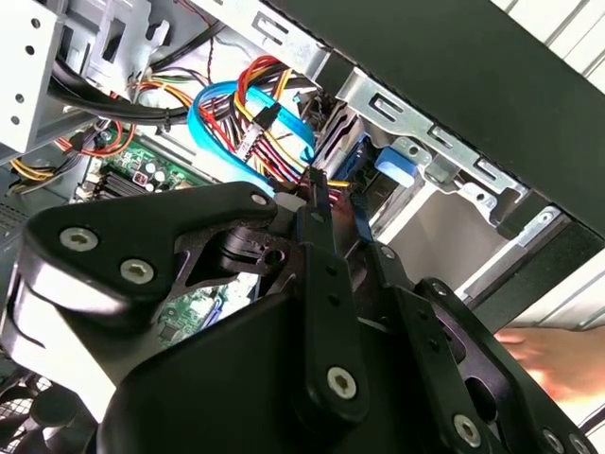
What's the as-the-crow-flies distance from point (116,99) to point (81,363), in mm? 213 mm
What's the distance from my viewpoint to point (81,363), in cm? 6.6 cm
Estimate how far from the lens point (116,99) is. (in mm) 235 mm
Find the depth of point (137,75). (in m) 0.240 m
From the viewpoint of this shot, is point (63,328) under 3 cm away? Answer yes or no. no
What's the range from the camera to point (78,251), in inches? 2.6 in
